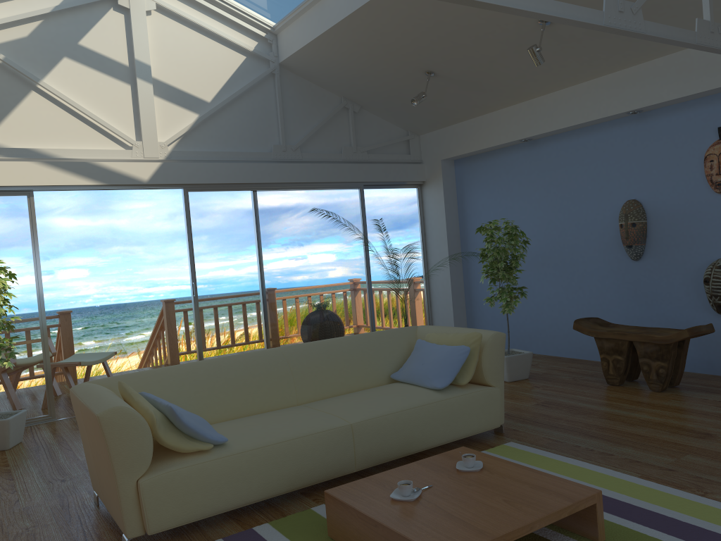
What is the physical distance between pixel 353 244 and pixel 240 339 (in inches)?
65.8

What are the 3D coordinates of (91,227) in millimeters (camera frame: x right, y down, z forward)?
(-5031, -796, 11663)

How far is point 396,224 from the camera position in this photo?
24.3ft

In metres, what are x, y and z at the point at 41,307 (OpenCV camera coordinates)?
(-2.72, 0.31, 5.32)

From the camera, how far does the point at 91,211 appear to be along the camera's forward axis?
11.7 m

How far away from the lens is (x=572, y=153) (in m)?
5.95

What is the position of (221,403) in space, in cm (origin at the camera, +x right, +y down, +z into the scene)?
(-79, 76, 354)

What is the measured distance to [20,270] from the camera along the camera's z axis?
5.26 metres

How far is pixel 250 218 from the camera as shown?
6.34 m

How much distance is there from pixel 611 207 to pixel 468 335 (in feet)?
8.44

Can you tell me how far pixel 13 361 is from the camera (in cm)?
522

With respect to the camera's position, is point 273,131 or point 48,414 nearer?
point 48,414

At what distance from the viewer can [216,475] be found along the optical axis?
2.85 meters

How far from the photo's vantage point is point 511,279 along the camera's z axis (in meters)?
5.22

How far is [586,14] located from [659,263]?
2.91m

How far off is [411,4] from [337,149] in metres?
2.20

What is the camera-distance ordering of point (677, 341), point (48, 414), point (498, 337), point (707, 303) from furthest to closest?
point (48, 414)
point (707, 303)
point (677, 341)
point (498, 337)

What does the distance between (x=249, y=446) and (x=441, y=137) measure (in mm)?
5046

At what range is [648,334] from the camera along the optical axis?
15.1ft

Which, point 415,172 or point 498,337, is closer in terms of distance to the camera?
point 498,337

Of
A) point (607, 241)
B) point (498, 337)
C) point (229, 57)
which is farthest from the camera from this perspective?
point (229, 57)

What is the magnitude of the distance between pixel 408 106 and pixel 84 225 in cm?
748

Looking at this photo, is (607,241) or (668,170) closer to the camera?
(668,170)
